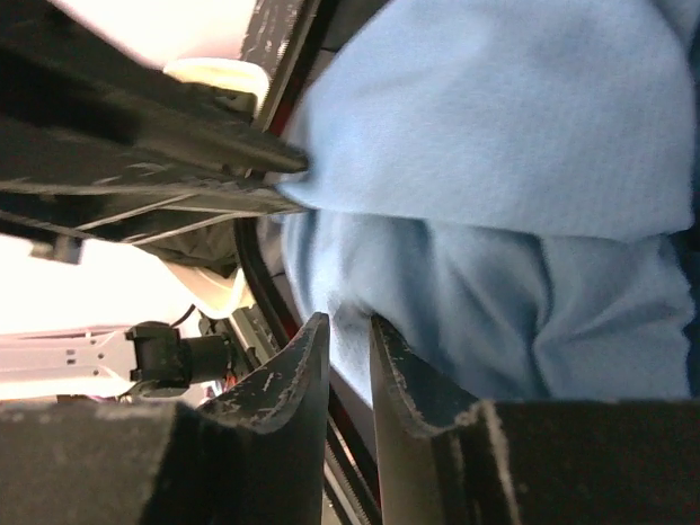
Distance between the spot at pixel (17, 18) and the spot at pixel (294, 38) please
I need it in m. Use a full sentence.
The distance of the spot at pixel (17, 18) from the spot at pixel (294, 38) is about 0.227 meters.
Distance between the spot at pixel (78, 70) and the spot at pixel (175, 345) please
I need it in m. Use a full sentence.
The distance of the spot at pixel (78, 70) from the spot at pixel (175, 345) is about 0.481 meters.
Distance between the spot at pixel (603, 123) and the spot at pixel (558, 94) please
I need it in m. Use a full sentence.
The distance of the spot at pixel (603, 123) from the spot at pixel (558, 94) is about 0.013 meters.
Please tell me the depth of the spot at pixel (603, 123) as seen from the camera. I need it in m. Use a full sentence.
The camera depth at the spot at pixel (603, 123) is 0.102 meters.
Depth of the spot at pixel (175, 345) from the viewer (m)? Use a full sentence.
The distance from the camera to the spot at pixel (175, 345) is 0.550 meters.
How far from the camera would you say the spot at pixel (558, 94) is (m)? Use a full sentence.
The camera depth at the spot at pixel (558, 94) is 0.105 meters.
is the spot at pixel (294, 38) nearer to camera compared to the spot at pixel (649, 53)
no
